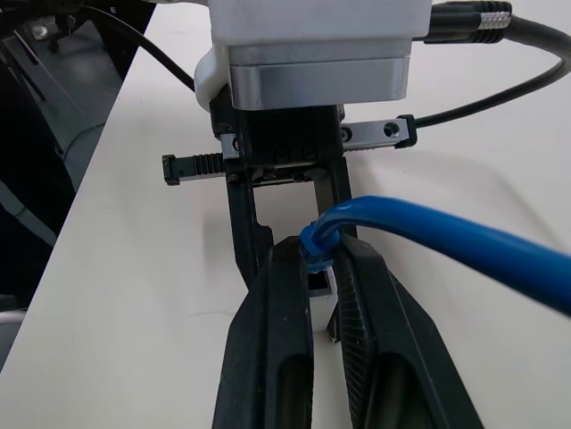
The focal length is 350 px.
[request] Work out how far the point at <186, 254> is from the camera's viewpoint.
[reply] 19 cm.
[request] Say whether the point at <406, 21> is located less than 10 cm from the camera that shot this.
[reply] Yep.
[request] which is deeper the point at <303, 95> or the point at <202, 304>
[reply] The point at <202, 304>.
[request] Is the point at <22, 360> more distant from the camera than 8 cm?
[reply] Yep.
